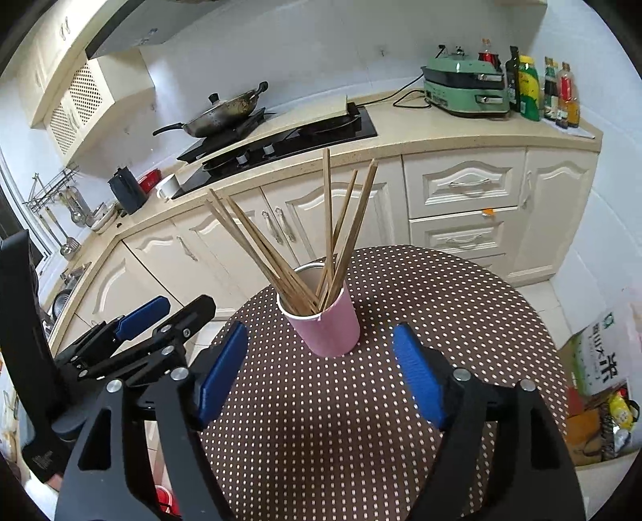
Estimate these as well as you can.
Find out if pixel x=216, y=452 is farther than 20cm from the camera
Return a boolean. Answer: true
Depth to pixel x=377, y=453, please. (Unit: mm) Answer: around 214mm
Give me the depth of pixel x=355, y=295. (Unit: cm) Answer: around 38.4cm
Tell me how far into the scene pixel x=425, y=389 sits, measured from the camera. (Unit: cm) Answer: around 7.7cm
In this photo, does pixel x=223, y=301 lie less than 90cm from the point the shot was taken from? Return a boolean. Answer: false
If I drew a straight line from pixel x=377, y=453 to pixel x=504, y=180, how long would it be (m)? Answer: around 0.760m
